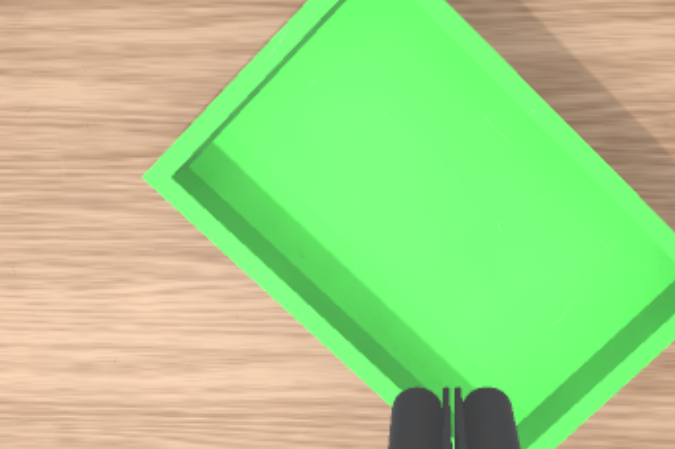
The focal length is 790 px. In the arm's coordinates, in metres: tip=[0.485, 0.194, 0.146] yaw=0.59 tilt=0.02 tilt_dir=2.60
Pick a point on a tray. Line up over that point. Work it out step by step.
Tray: at (431, 209)
Going straight down, the gripper lands at: (443, 230)
Gap right in the picture ~ -0.004 m
Gap up in the picture ~ 0.008 m
Picture right, in the arm's axes = (cos(yaw), sin(yaw)) = (cos(0.59), sin(0.59)) = (0.831, 0.556)
Picture up, in the arm's axes = (-sin(yaw), cos(yaw)) = (-0.556, 0.831)
Move = gap right * picture right + gap up * picture up = -0.004 * (0.831, 0.556) + 0.008 * (-0.556, 0.831) = (-0.008, 0.004) m
Goal = tip + move = (0.485, 0.194) + (-0.008, 0.004) = (0.477, 0.198) m
Distance to move = sqrt((-0.008)**2 + 0.004**2) = 0.009 m
Lined up to begin with (within 0.02 m)? 0.009 < 0.02, so yes
